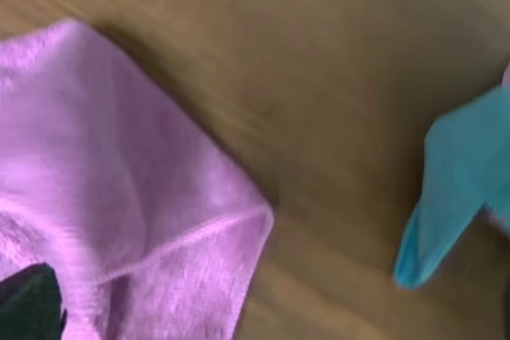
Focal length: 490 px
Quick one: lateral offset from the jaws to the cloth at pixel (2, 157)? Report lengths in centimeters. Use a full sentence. The left/right gap between the gripper fingers and the cloth at pixel (2, 157) measures 10.8 centimeters to the left.
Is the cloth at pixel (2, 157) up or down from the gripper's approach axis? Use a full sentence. For pointing at the cloth at pixel (2, 157), the required vertical shift in the end effector's frame is down.
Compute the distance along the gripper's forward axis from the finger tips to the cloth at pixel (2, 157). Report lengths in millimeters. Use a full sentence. Along the gripper's pointing direction, the cloth at pixel (2, 157) lies ahead of the fingertips by 97 millimeters.
